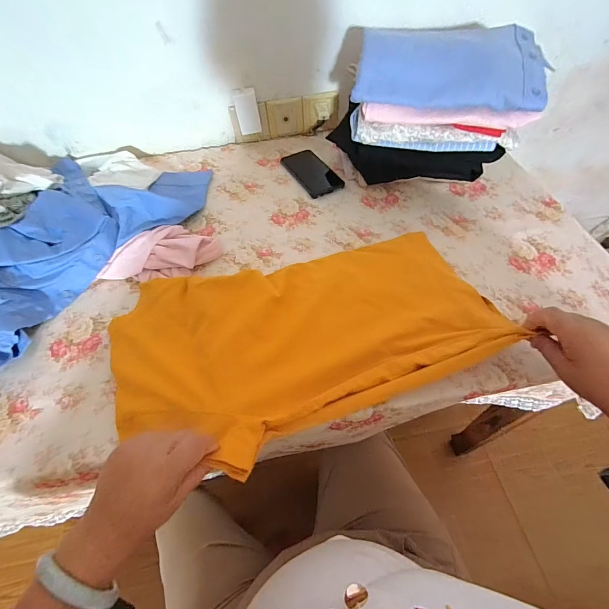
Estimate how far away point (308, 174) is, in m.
0.707
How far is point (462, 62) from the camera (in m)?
0.507
